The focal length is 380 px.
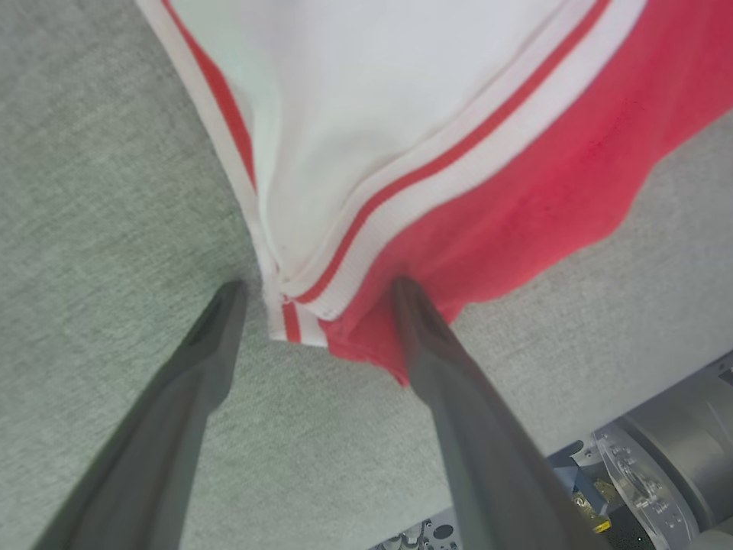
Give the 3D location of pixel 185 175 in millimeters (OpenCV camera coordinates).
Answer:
(-43, -24, 86)

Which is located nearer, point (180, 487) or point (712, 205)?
point (180, 487)

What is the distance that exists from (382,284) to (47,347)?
3.69 inches

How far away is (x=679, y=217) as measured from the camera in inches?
4.85

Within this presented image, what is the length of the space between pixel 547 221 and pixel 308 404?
9.2 centimetres

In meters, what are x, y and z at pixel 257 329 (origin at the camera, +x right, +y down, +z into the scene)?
(-0.031, 0.016, 0.106)

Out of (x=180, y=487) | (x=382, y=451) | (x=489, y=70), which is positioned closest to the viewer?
(x=180, y=487)

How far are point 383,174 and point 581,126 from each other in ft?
0.179

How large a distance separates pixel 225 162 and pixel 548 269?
10.0 centimetres

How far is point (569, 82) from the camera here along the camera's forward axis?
9.3 centimetres

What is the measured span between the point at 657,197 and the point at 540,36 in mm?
66

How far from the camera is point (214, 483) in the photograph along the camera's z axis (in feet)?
0.416

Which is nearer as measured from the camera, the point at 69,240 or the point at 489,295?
the point at 69,240

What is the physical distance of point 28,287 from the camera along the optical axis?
0.088m

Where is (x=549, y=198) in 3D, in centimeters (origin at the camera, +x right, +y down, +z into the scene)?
(5.2, -2.2, 10.8)

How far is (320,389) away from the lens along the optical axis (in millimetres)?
120

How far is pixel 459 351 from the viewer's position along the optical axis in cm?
8.3

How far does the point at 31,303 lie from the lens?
0.089 meters

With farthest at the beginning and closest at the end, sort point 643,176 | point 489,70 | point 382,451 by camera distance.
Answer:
point 382,451 > point 643,176 > point 489,70

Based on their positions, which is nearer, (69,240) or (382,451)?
(69,240)

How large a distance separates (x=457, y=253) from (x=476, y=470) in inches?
2.33

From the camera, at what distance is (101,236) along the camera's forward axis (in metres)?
0.087

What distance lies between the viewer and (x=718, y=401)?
0.329m
